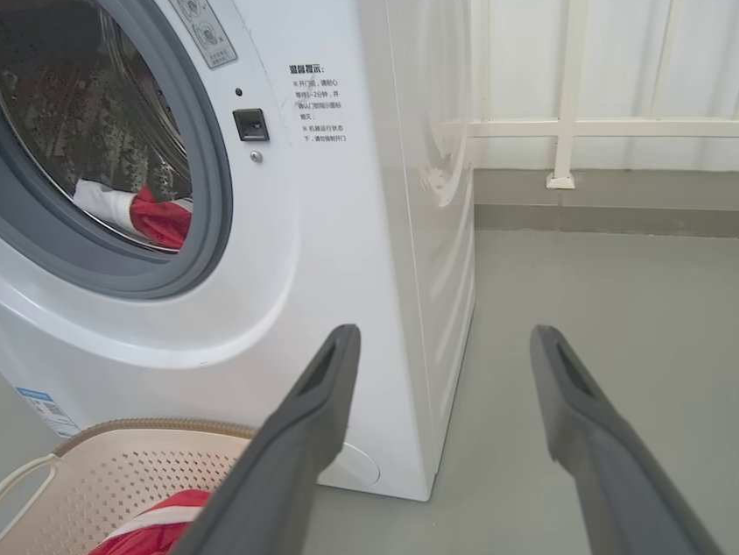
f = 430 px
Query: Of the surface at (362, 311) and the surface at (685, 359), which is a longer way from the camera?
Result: surface at (685, 359)
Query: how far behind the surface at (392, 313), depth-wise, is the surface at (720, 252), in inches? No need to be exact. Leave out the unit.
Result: 19
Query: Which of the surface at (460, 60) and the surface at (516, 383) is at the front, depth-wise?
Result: surface at (460, 60)
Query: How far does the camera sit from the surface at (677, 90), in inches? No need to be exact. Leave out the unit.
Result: 34
